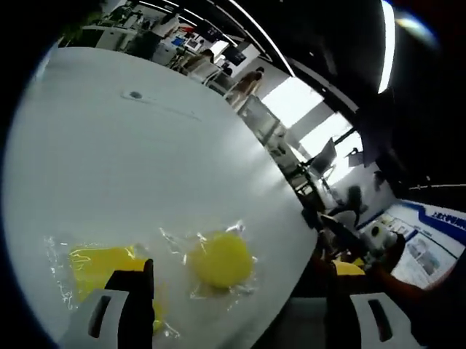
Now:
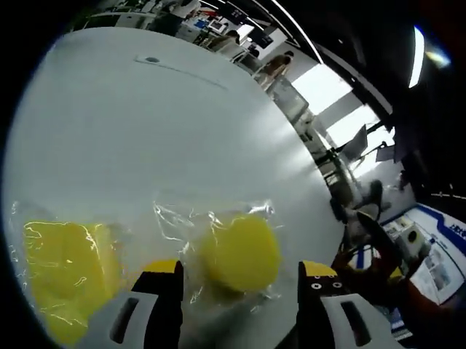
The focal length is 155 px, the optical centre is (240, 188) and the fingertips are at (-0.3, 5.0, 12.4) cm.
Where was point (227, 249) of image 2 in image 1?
[212, 258]
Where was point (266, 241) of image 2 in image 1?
[239, 251]
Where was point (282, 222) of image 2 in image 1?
[251, 236]
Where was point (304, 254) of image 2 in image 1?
[279, 260]
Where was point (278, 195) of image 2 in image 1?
[254, 210]
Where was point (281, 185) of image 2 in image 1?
[257, 200]
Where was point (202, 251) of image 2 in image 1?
[195, 261]
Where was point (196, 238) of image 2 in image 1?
[191, 251]
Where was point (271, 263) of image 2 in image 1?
[244, 267]
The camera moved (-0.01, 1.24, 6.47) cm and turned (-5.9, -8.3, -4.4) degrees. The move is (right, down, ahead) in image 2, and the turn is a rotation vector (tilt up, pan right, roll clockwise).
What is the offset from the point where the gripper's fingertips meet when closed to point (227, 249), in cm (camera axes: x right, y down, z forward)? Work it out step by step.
Same point in image 1: (212, 258)
Lens distortion: too large to triangulate
Depth ≈ 11.6 cm
Right of the camera ≈ -1.1 cm
Down from the camera ≈ 4.9 cm
From the fingertips = (right, down, depth) − fingertips = (-1.1, 4.9, 11.6) − (-0.3, 5.0, 12.4) = (-0.8, -0.1, -0.8) cm
Is that point where the fingertips would close? yes
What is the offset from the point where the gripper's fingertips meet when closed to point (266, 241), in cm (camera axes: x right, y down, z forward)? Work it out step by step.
Same point in image 1: (239, 251)
Lens distortion: small
Without the rotation = (239, 251) rotated by (5.9, 8.3, 4.4) degrees = (257, 234)
Disparity in x = 257 − 266 = -9 px, too small to triangulate
Depth ≈ 13.8 cm
Right of the camera ≈ 2.4 cm
Down from the camera ≈ 5.0 cm
From the fingertips = (right, down, depth) − fingertips = (2.4, 5.0, 13.8) − (-0.3, 5.0, 12.4) = (2.7, 0.0, 1.4) cm
Is that point where the fingertips would close? maybe
